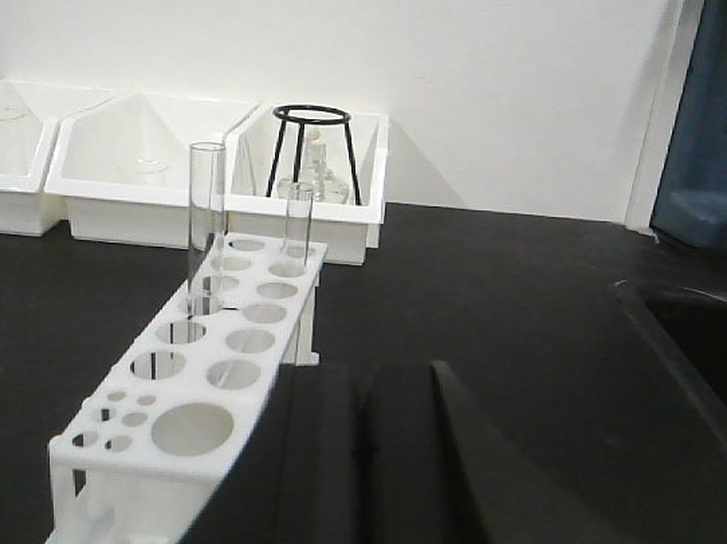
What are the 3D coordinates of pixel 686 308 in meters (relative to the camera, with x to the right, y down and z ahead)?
(0.301, 0.034, 0.632)

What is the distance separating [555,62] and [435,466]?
2.500 ft

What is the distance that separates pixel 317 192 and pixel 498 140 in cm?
25.7

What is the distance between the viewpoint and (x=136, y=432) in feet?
0.848

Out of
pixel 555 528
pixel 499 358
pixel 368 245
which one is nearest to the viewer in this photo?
pixel 555 528

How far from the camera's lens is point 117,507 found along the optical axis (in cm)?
27.6

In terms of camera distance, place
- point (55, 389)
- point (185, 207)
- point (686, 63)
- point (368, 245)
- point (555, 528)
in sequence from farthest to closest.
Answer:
point (686, 63)
point (368, 245)
point (185, 207)
point (55, 389)
point (555, 528)

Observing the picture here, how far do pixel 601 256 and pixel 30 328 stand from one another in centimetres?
55.6

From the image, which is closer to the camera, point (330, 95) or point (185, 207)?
point (185, 207)

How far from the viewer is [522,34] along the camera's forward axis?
756 millimetres

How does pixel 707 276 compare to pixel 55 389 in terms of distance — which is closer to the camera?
pixel 55 389

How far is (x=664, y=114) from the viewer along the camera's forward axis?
30.61 inches

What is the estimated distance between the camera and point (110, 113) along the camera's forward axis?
0.712 metres

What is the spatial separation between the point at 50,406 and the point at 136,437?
19.3cm

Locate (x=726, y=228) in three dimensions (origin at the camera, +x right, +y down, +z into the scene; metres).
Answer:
(0.389, -0.047, 0.723)

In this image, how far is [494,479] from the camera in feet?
0.262

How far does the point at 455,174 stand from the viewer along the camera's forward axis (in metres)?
0.825

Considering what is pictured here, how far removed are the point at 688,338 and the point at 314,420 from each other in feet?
1.840

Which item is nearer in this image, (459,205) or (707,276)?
(707,276)

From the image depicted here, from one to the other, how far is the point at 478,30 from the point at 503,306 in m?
0.347

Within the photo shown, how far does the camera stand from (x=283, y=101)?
79.6 cm

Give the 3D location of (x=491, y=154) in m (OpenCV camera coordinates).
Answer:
(0.157, -0.145, 0.814)

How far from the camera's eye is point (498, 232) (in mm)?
770
